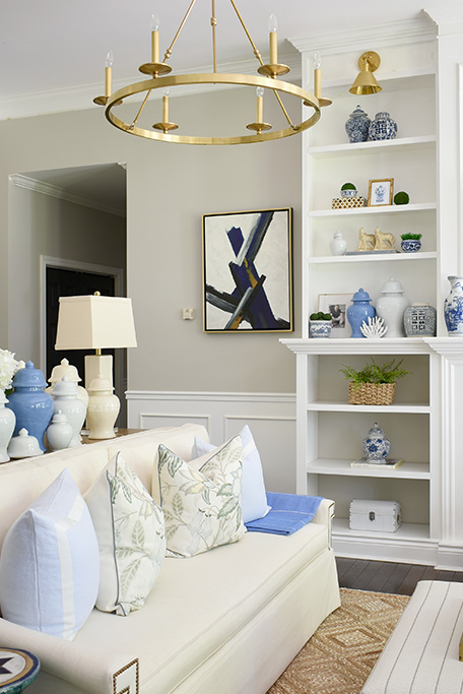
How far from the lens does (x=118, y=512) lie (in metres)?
2.18

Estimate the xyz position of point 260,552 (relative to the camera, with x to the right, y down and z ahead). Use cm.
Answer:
(11, 77, 276)

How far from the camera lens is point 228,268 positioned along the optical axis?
4990mm

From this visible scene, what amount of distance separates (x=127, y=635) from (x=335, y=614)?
1568 millimetres

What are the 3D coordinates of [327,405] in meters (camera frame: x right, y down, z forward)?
(0.57, 0.35, 4.40)

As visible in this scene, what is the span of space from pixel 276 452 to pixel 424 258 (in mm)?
1543

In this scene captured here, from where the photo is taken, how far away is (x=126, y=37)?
4.60 metres

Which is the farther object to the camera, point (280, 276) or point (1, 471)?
point (280, 276)

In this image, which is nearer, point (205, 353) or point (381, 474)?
point (381, 474)

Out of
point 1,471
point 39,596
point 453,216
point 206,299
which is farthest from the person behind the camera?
point 206,299

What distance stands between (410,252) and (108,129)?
7.91 ft

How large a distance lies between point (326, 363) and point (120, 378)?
2.92 metres

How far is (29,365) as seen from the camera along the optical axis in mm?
2762

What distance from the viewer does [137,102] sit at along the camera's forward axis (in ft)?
17.2

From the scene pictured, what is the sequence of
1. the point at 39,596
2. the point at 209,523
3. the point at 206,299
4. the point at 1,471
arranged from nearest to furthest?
the point at 39,596 → the point at 1,471 → the point at 209,523 → the point at 206,299

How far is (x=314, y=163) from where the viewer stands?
4816mm

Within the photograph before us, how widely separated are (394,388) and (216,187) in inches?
71.9

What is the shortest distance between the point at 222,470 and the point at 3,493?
0.94 meters

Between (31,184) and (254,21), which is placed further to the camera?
(31,184)

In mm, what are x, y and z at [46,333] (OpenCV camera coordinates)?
(-1523, -103, 6219)

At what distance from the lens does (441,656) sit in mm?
1993

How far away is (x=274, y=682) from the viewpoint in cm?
257

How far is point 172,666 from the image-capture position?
6.14 ft
